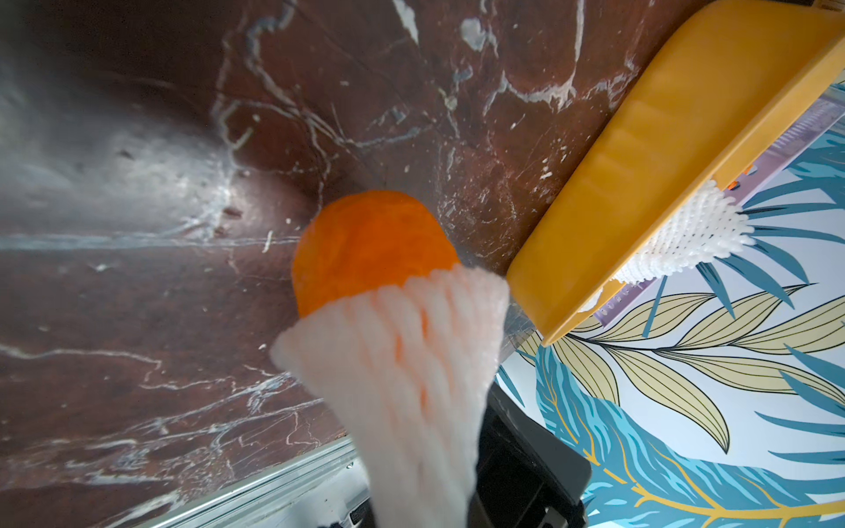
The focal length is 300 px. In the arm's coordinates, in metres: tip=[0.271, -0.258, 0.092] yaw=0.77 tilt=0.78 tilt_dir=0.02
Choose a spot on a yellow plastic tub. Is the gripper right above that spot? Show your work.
Yellow plastic tub: pixel (752, 59)
Going straight down, the gripper lands at: (322, 267)
Gap right in the picture ≈ 0.209 m
Gap up in the picture ≈ 0.043 m
Picture right, in the arm's axes = (cos(yaw), sin(yaw)) = (cos(0.77), sin(0.77)) = (0.718, 0.696)
Picture up, in the arm's axes = (-sin(yaw), cos(yaw)) = (-0.696, 0.718)
Move = gap right × picture right + gap up × picture up = 0.209 × (0.718, 0.696) + 0.043 × (-0.696, 0.718) = (0.120, 0.176) m
Goal = tip + move = (0.271, -0.258) + (0.120, 0.176) = (0.391, -0.082) m
Length of the move = √(0.120² + 0.176²) = 0.213 m
Lined up (within 0.02 m)? 0.213 ≥ 0.02, so no
